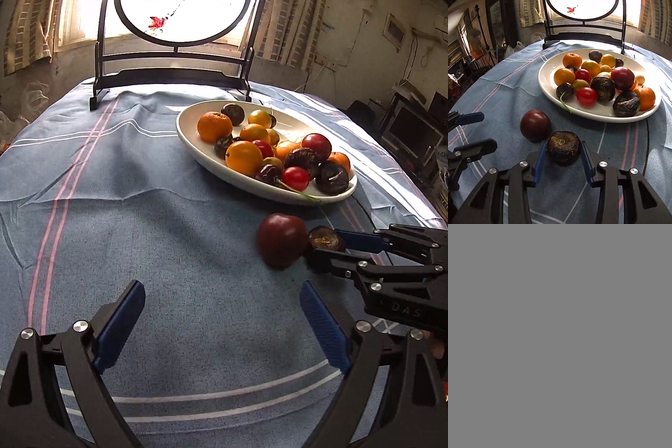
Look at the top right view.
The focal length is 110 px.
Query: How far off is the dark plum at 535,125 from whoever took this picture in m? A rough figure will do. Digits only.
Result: 0.12
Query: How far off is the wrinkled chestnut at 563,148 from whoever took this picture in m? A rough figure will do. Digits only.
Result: 0.11
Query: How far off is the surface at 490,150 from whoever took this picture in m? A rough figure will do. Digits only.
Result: 0.10
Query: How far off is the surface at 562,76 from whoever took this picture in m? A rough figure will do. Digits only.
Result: 0.18
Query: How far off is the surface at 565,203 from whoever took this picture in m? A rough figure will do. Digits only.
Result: 0.08
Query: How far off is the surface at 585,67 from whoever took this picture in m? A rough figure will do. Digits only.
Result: 0.19
